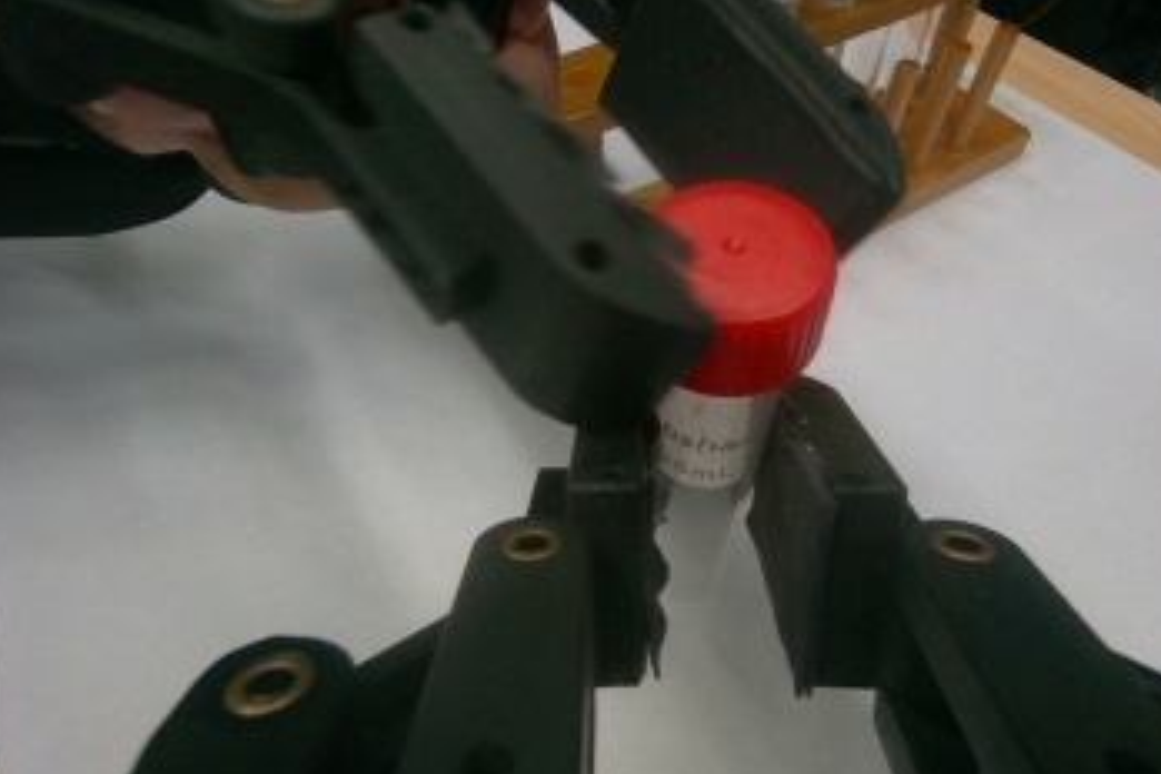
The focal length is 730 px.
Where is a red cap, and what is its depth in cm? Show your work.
Location: (758, 271)
Edge pixels: (741, 186), (768, 388)
Span in pixels = √((768 − 741)² + (388 − 186)²) = 204 px
True span ≈ 2.3 cm
Distance from the camera = focal length × true span / span in pixels = 730 × 2.3 / 204 = 8.2 cm
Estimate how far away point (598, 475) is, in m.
0.076
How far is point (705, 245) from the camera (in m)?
0.080
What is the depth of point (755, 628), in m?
0.212
